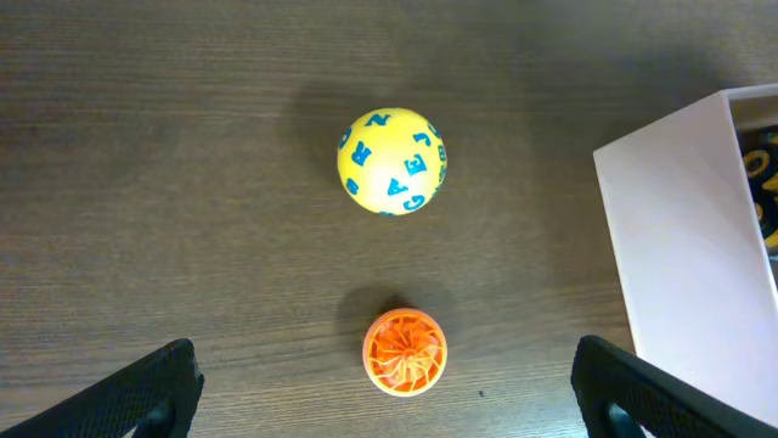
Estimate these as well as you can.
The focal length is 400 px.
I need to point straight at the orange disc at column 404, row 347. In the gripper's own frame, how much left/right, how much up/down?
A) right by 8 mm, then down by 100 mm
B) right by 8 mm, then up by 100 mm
A
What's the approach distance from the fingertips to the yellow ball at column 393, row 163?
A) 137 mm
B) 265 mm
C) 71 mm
A
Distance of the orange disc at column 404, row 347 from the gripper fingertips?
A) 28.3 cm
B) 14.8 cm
B
